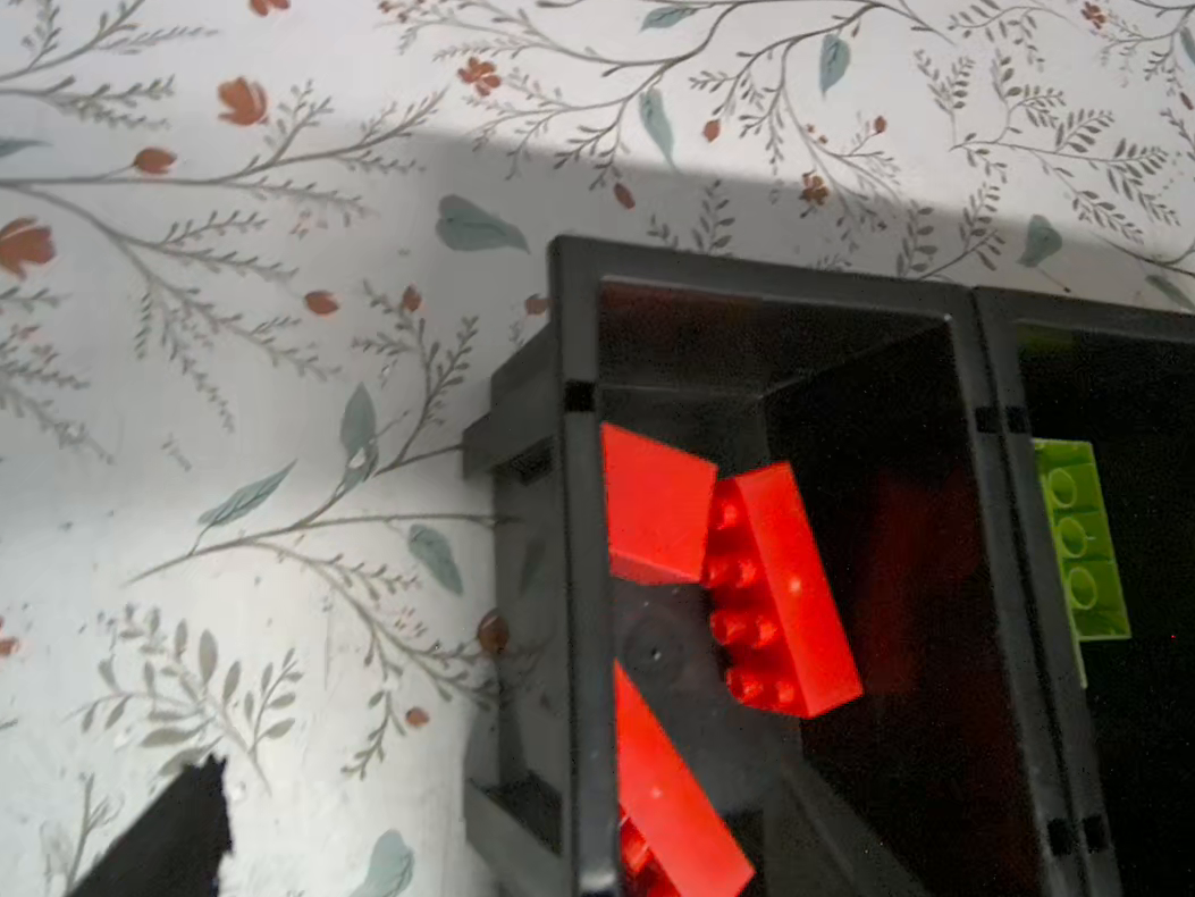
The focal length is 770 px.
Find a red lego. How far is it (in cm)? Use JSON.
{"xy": [774, 620], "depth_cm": 21.4}
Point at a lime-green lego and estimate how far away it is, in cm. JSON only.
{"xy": [1061, 454], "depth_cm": 27.4}
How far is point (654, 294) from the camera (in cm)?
17.8
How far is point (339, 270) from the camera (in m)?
0.234
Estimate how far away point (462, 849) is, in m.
0.205
